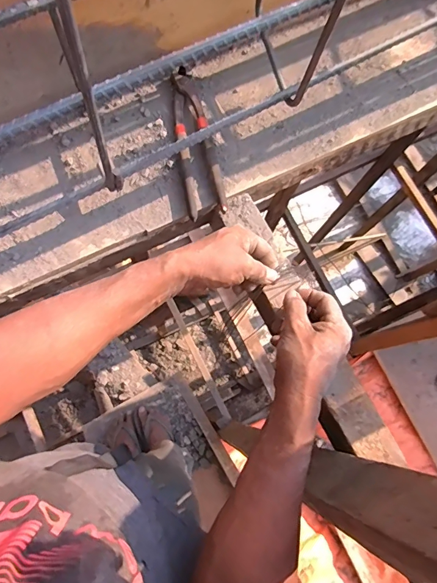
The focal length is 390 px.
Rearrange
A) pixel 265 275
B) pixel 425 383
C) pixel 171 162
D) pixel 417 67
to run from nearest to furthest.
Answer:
pixel 265 275 < pixel 171 162 < pixel 417 67 < pixel 425 383

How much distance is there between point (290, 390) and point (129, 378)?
1.160 meters

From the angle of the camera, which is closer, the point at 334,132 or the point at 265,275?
the point at 265,275

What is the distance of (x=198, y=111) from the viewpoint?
1.681ft

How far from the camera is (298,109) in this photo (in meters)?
0.540

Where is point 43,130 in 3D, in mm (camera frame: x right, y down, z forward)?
(-237, -216, 499)

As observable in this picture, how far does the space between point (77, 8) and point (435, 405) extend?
1604 mm

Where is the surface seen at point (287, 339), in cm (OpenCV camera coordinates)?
(6.9, 4.9, 40.8)

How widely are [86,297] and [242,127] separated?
32.2 centimetres

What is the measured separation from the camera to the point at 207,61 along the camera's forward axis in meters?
0.545

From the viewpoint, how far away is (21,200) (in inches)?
19.02

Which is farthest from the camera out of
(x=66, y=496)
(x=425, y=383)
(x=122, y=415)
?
(x=425, y=383)

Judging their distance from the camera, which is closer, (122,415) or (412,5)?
(412,5)

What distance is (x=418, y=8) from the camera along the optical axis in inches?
23.09

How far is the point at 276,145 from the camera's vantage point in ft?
1.721

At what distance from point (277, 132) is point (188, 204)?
16.2 cm

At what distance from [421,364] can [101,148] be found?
4.999 feet

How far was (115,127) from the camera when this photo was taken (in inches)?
20.20

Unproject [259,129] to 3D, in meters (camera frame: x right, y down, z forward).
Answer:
(0.053, -0.220, 0.531)

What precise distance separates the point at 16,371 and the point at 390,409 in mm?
1504

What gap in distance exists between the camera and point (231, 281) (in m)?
0.415

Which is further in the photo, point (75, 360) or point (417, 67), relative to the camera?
point (417, 67)

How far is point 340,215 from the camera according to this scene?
7.413 feet
